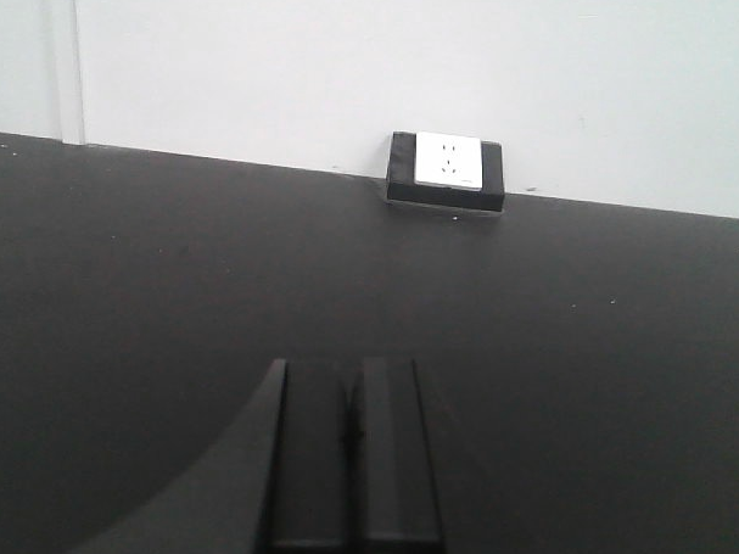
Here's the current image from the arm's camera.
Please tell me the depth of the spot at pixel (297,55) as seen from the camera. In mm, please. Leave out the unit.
765

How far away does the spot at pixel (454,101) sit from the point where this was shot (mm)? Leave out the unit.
792

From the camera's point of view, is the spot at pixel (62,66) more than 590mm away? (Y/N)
Y

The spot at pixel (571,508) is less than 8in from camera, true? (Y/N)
N

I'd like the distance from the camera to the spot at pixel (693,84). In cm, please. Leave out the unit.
78.0

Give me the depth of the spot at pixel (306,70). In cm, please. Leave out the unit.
77.4

